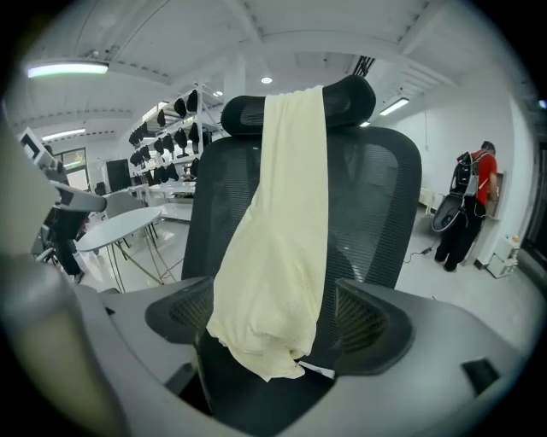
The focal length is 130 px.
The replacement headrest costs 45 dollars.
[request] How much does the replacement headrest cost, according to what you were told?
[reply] 45 dollars
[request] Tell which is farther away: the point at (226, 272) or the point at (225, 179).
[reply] The point at (225, 179).
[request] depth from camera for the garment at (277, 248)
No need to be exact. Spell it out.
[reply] Eighteen centimetres.
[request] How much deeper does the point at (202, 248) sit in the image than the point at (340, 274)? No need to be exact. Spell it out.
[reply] Nine centimetres.
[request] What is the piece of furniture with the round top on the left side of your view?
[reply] It is a white table with thin legs.
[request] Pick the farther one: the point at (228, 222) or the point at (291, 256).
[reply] The point at (228, 222).
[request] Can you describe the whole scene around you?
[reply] A black office chair with a headrest stands in front of me, with a long pale yellow cloth hanging down over it. Behind it is a white room with ceiling lights, a round white table and a rack of dark items on the left. On the right, a person in a red top and dark trousers stands near the wall.
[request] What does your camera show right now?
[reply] I see a pale yellow cloth draped over a black mesh office chair in a bright white room, with a person standing in the background.
